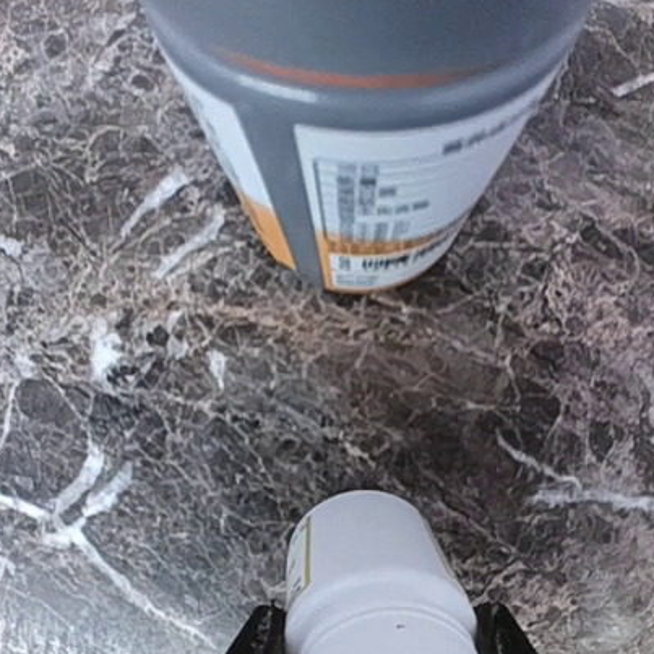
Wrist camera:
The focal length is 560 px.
If a printer prints this photo starting from its bottom edge, which of the small white bottle seen at column 380, row 609 or the amber bottle seen at column 361, row 104 gets printed first?
the small white bottle

If the photo were a map with north at the top, would the small white bottle seen at column 380, row 609 be south of the amber bottle seen at column 361, row 104?
yes

Would it be a mistake to say the small white bottle seen at column 380, row 609 is farther from the camera than the amber bottle seen at column 361, row 104?
no

